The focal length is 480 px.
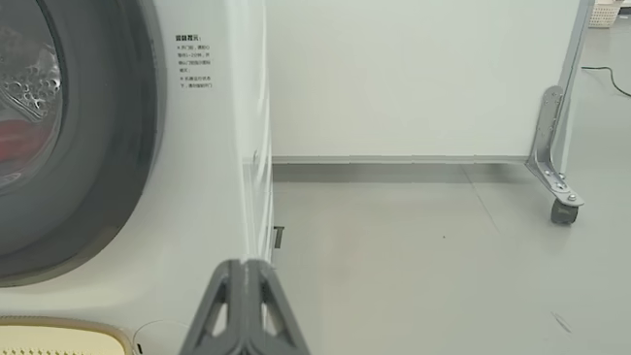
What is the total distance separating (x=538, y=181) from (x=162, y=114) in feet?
3.048

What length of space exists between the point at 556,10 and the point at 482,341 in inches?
23.34

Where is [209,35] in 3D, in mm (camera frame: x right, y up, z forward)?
(-82, 110, 373)

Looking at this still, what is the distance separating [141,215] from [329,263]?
44.6 centimetres

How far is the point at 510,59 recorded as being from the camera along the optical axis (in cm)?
96.8

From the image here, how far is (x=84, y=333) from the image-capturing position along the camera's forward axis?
487 millimetres

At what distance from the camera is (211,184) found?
1.411ft

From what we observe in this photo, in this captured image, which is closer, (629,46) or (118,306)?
(118,306)

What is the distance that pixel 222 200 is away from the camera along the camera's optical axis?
1.438 feet

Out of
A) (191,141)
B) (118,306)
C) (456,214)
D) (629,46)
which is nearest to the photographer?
(191,141)

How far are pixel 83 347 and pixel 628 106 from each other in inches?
61.83

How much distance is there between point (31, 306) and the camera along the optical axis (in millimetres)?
487

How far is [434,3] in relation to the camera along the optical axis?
2.993 ft

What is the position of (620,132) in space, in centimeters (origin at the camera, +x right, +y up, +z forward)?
(75.4, 10.7, 135.1)

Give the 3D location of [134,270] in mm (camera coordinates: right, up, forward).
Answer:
(-187, -96, 470)

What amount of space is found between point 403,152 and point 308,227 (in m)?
0.270

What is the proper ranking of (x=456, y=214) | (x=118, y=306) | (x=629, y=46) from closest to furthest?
(x=118, y=306) → (x=456, y=214) → (x=629, y=46)

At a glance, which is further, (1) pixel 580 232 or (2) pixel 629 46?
(2) pixel 629 46

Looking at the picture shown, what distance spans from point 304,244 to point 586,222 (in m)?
0.519

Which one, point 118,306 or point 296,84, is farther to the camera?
point 296,84

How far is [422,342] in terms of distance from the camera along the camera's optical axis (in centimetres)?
67.6

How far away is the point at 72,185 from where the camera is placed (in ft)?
1.289

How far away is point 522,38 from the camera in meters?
0.950
